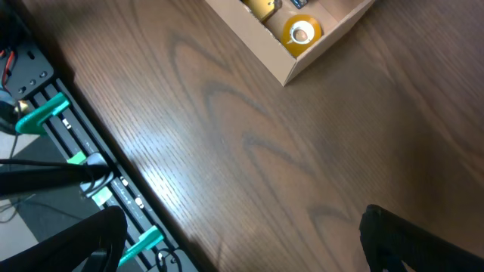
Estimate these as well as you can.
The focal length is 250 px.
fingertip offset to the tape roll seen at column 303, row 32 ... 91 mm to the right, 59 mm up and 316 mm forward
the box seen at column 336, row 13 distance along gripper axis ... 343 mm
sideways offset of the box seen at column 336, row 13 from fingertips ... 145 mm to the right
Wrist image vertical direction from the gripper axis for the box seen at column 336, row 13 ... Up
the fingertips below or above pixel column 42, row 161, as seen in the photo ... Below
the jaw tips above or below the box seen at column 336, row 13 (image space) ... Below
